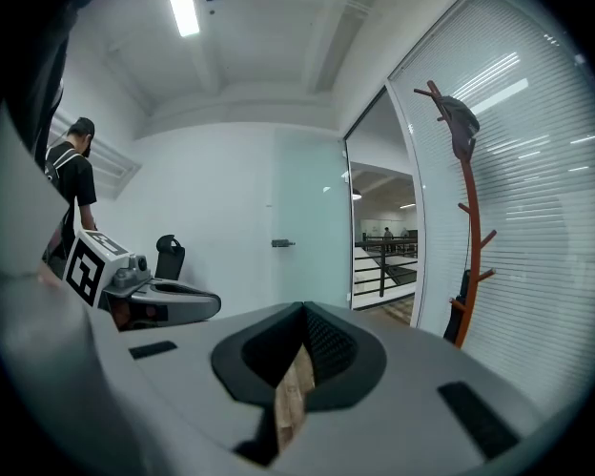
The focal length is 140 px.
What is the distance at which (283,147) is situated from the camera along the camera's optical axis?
1.413 metres

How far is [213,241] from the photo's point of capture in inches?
51.98

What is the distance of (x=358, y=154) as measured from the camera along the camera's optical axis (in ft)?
5.653

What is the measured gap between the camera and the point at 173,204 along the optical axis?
1.240 metres

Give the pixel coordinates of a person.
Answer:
[74,187]

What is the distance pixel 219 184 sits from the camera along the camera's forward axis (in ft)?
4.341

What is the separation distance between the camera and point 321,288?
149.6cm

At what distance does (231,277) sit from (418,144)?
1.837 metres

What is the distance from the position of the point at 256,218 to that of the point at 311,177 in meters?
0.719

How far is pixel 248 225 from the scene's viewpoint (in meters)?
1.372

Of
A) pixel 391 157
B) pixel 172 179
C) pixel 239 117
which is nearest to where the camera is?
pixel 172 179

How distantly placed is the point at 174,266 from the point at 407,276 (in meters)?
3.357

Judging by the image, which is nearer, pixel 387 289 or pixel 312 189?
pixel 312 189

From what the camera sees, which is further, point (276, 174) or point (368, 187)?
point (368, 187)

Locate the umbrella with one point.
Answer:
(461, 316)

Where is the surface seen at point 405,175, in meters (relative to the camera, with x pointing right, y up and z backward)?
(1.848, 1.072, -1.981)

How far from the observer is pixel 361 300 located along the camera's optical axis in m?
1.921

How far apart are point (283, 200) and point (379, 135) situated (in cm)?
196.7

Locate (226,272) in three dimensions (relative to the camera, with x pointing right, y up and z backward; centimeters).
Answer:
(-70.6, -34.3, -134.2)
